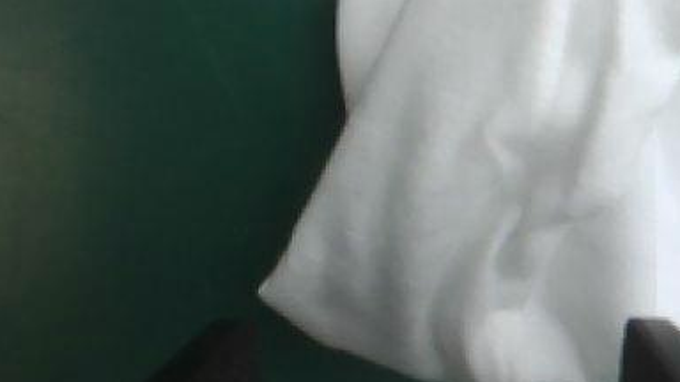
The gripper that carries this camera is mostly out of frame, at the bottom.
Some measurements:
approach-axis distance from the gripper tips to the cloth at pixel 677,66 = 1.4 in
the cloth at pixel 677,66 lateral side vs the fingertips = Right
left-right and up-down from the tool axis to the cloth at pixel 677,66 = Right by 1.5 in, up by 1.4 in
